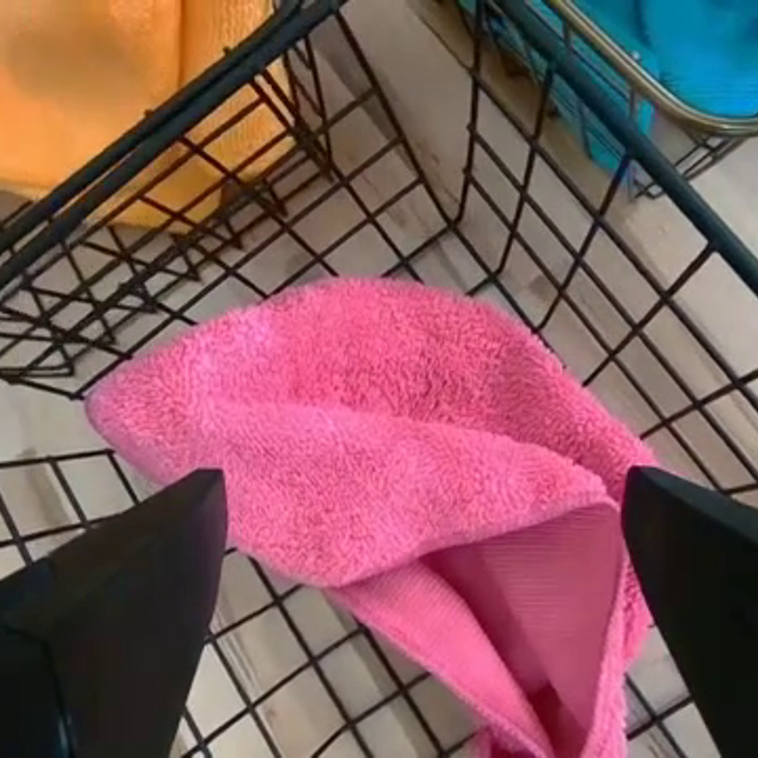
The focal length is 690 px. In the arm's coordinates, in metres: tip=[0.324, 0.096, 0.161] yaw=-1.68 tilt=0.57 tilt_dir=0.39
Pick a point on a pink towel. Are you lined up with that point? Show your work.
Pink towel: pixel (420, 451)
Spot straight below the gripper: (500, 485)
Gap right in the picture ≈ -0.024 m
Gap up in the picture ≈ 0.010 m
Picture right, in the arm's axes = (cos(yaw), sin(yaw)) = (cos(-1.68), sin(-1.68)) = (-0.109, -0.994)
Picture up, in the arm's axes = (-sin(yaw), cos(yaw)) = (0.994, -0.109)
Move = gap right * picture right + gap up * picture up = -0.024 * (-0.109, -0.994) + 0.010 * (0.994, -0.109) = (0.013, 0.023) m
Target = tip + move = (0.324, 0.096) + (0.013, 0.023) = (0.337, 0.119) m
Distance to move = sqrt(0.013^2 + 0.023^2) = 0.026 m
Lined up (within 0.02 m)? 0.026 >= 0.02, so no
